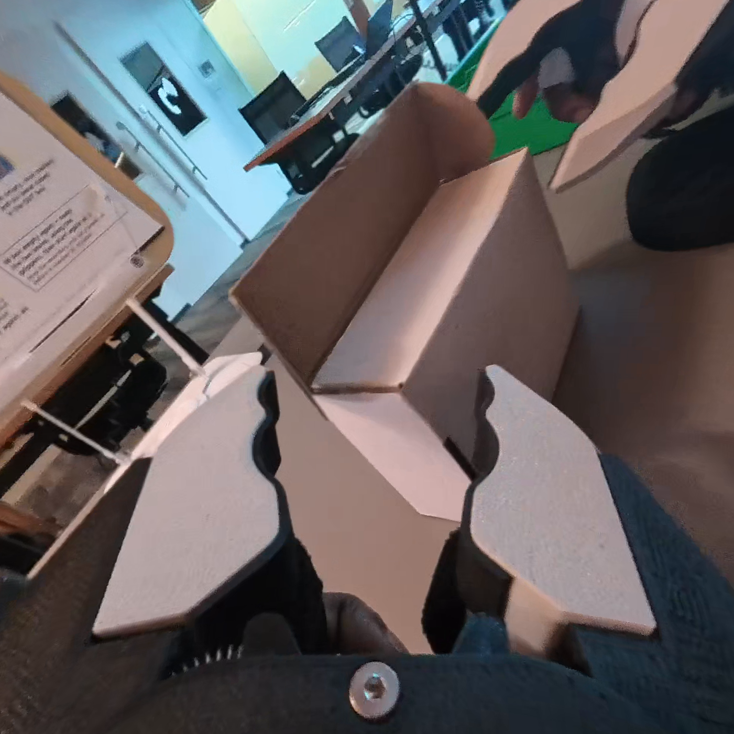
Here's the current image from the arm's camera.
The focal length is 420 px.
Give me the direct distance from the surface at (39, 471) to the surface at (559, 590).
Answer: Roughly 4.88 meters.
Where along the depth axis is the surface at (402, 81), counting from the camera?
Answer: Roughly 3.15 meters.
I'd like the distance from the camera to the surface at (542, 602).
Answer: Roughly 0.06 meters.
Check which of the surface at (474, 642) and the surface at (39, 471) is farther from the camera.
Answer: The surface at (39, 471).
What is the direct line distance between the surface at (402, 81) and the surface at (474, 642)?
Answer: Roughly 3.71 meters.
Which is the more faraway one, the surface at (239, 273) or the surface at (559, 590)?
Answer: The surface at (239, 273).
